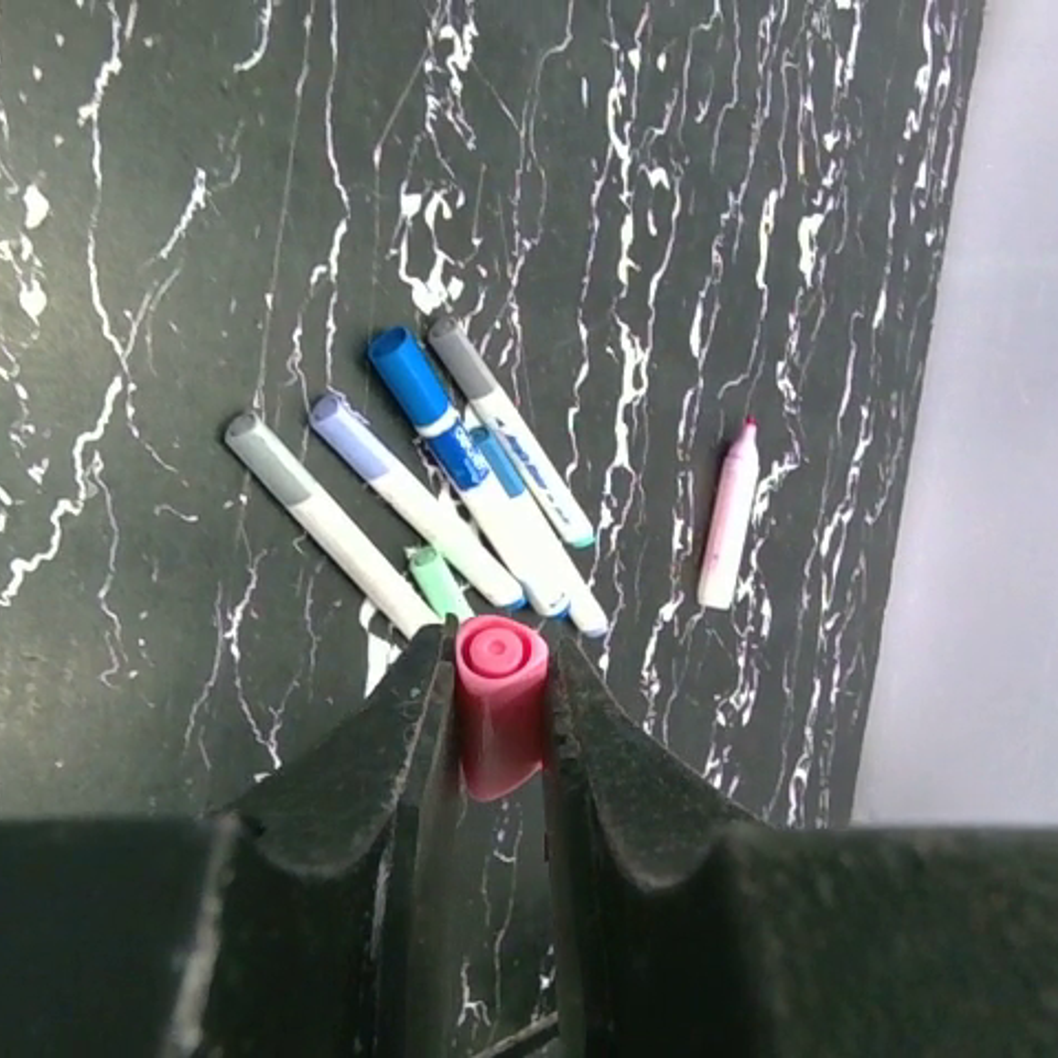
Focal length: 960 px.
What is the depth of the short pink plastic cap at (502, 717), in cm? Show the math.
Real size: about 2.6 cm
Edges: (502, 618), (502, 796)
Apparent size = 796 - 618 = 178 px
Depth = focal length * real size / apparent size = 960 * 2.6 / 178 = 14.0 cm
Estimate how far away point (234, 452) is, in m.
0.280
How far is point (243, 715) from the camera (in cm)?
29.6
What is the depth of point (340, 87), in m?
0.289
